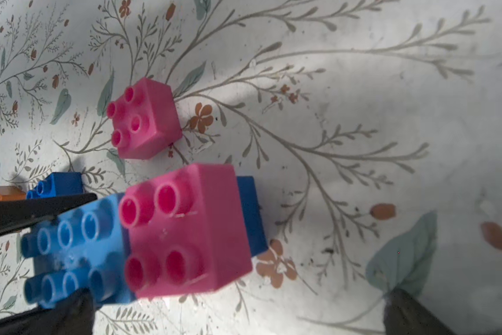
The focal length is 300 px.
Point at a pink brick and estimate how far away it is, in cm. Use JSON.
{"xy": [181, 216], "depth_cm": 8.4}
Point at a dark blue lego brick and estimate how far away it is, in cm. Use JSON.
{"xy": [63, 183], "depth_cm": 20.3}
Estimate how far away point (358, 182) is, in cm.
11.2
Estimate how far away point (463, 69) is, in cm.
9.8
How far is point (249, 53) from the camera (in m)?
0.145
